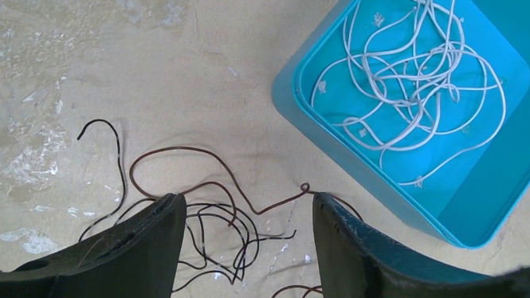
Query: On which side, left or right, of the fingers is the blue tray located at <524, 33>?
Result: right
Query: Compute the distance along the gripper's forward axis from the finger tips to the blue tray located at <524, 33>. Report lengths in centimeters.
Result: 17.5
